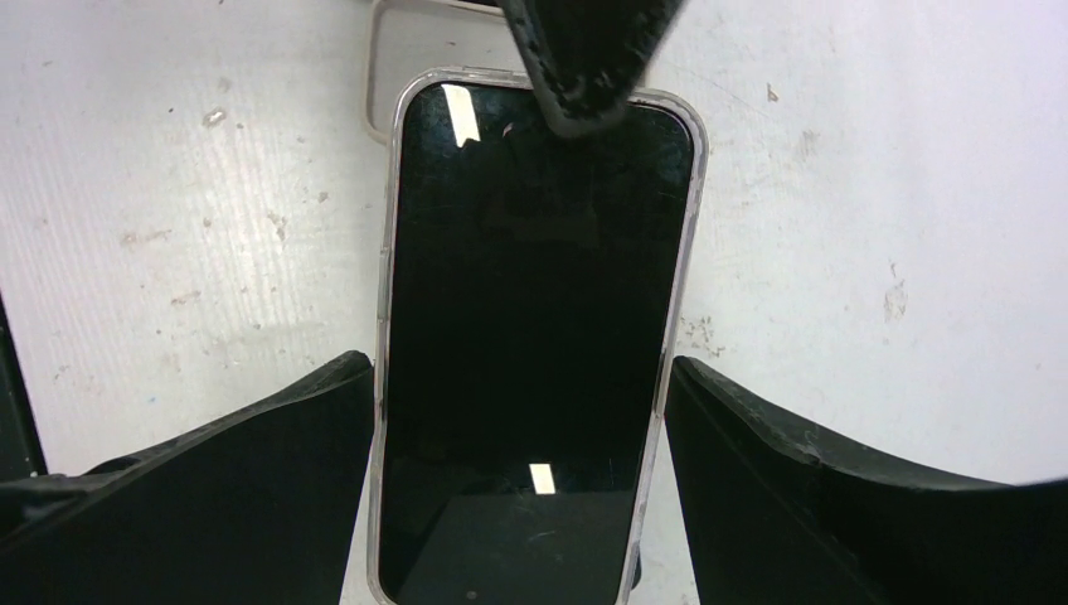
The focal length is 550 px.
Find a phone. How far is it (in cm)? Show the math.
Pixel: (539, 221)
Edges: (379, 332), (670, 357)
Apparent size = sqrt((670 - 379)^2 + (357 - 332)^2) = 292 px
True size ≈ 7.3 cm
Distance = focal length * true size / apparent size = 550 * 7.3 / 292 = 13.8 cm
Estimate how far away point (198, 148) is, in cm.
26.8
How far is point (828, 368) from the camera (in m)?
0.35
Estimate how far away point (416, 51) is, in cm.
28.5
